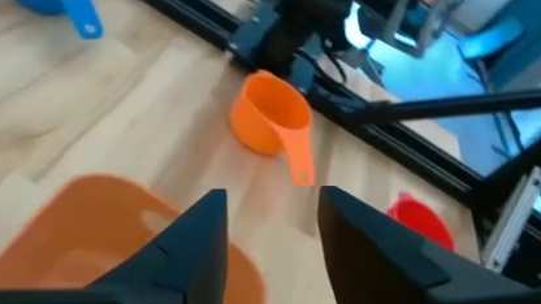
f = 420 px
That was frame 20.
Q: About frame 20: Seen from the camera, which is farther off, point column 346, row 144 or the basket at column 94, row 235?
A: point column 346, row 144
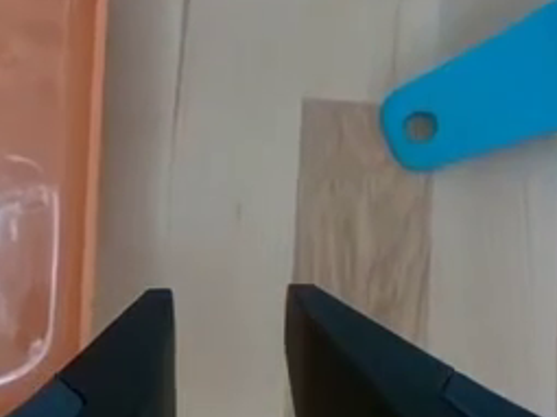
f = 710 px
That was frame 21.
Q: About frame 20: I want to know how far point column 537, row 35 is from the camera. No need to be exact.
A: approximately 3.45 m
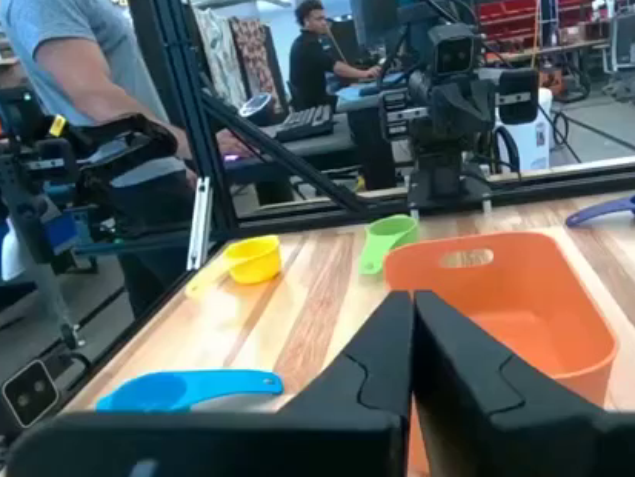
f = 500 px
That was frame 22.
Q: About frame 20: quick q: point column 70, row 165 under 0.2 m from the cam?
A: no
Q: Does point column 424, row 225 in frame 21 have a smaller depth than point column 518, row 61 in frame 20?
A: yes
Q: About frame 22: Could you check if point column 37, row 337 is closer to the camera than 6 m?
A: yes
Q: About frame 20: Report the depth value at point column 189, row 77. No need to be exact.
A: approximately 0.52 m
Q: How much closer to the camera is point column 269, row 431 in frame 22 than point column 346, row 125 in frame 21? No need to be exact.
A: 0.22 m
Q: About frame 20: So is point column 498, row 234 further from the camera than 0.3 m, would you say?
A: yes
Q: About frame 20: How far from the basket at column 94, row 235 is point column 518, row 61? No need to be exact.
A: approximately 3.99 m
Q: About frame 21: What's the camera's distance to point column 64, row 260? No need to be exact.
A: approximately 0.22 m
